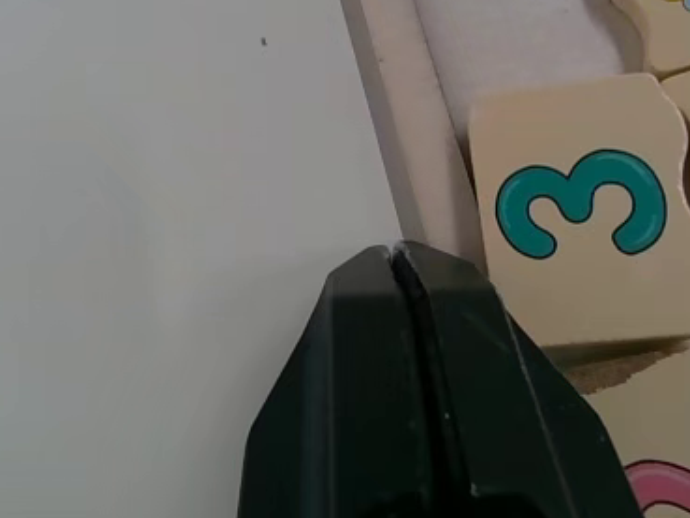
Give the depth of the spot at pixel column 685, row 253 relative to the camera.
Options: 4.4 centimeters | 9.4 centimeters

9.4 centimeters

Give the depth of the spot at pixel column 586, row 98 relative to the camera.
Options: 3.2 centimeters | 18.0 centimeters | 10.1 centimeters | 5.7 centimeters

10.1 centimeters

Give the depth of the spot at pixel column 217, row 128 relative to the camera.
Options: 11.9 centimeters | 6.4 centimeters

11.9 centimeters

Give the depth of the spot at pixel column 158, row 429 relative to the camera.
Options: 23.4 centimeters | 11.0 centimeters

11.0 centimeters

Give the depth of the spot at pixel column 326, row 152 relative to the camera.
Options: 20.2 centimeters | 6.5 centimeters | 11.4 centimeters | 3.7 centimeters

11.4 centimeters

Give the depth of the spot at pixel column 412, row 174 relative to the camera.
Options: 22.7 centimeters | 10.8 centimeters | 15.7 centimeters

10.8 centimeters

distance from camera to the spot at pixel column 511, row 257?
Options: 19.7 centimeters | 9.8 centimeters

9.8 centimeters

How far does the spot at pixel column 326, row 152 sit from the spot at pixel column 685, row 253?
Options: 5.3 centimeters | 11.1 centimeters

5.3 centimeters

